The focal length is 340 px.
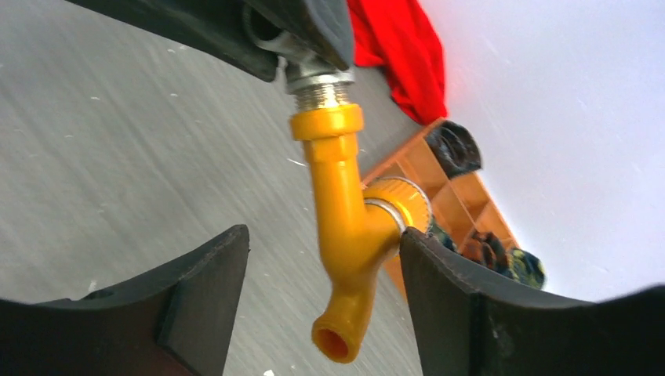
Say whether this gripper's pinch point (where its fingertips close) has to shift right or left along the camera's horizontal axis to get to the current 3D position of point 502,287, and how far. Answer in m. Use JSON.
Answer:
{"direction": "right", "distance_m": 0.044}

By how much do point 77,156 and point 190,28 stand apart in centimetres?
27.6

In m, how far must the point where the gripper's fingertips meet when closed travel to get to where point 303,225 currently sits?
0.264

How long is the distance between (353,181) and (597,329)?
0.079 meters

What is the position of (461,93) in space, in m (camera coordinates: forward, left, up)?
(0.608, -0.240, 0.178)

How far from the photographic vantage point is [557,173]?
58.2 centimetres

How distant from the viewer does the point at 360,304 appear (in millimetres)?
122

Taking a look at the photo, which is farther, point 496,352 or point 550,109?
point 550,109

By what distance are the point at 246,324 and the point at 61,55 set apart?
1.013 ft

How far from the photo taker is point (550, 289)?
0.707 m

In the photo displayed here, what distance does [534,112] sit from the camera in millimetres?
556

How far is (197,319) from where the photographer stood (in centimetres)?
9.6

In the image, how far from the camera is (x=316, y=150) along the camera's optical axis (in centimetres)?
11.2

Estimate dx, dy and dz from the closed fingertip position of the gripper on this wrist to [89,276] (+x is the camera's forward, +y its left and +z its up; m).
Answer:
(0.127, 0.193, -0.051)

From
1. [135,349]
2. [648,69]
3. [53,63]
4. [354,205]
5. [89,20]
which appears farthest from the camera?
[648,69]

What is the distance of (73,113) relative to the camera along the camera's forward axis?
30.2 cm

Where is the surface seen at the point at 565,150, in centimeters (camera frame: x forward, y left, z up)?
(55.7, -39.4, 7.0)

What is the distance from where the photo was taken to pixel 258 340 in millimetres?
341

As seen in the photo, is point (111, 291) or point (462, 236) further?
point (462, 236)

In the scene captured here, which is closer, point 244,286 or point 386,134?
point 244,286

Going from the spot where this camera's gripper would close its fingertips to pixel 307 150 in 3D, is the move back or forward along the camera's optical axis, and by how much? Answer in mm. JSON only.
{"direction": "back", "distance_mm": 36}

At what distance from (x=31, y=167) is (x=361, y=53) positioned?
0.456 meters

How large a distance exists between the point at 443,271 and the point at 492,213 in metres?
0.564

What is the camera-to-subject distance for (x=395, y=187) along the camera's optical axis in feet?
0.498

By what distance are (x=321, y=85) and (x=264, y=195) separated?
29.6 cm

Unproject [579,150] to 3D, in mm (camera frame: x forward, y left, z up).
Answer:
(546, -408, 69)

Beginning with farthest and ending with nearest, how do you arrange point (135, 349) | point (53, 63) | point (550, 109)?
point (550, 109), point (53, 63), point (135, 349)
